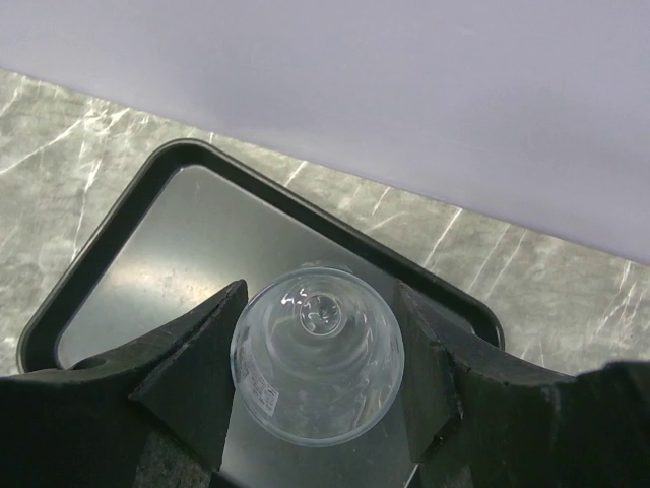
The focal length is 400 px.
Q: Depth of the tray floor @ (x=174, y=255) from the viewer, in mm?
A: 351mm or so.
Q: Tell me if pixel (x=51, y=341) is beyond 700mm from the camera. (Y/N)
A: N
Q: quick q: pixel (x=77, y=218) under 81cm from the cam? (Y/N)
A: Y
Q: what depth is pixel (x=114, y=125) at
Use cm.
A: Around 37.4cm.
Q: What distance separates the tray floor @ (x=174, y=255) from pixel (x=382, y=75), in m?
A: Around 0.234m.
